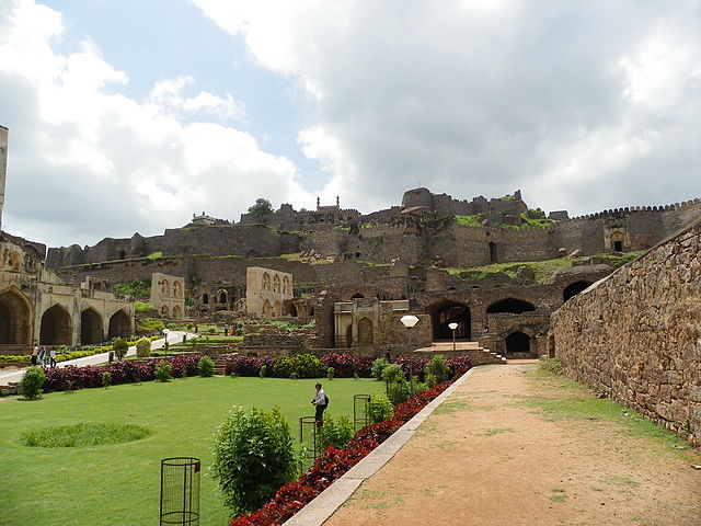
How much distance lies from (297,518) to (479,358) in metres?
20.3

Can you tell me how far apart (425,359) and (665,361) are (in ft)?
54.6

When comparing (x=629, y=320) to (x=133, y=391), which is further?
(x=133, y=391)

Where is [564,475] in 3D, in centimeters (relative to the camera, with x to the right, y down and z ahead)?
(219, 217, 554)

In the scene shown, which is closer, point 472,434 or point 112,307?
point 472,434

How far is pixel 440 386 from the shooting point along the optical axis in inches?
604

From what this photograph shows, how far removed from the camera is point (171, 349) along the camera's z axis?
3033 centimetres

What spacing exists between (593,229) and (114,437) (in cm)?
5691

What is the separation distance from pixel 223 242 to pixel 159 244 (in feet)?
36.5

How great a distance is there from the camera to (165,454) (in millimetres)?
8852

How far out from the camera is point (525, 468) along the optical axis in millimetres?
5875

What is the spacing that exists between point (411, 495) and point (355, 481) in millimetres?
681

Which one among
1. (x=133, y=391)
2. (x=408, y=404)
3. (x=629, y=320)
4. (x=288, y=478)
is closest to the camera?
(x=288, y=478)

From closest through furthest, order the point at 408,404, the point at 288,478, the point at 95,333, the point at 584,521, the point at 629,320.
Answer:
the point at 584,521 < the point at 288,478 < the point at 629,320 < the point at 408,404 < the point at 95,333

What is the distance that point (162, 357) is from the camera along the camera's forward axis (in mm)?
27250

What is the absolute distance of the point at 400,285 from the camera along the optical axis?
1724 inches

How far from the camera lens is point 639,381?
829cm

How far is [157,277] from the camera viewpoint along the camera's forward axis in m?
53.8

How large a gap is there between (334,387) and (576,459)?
47.3 feet

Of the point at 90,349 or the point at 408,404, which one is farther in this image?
the point at 90,349

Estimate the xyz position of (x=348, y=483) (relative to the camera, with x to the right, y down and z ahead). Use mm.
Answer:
(-16, 2185, 5355)

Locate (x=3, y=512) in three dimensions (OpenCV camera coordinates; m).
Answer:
(-3.98, 2.86, 6.21)

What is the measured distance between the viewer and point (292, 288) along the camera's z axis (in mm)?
58969
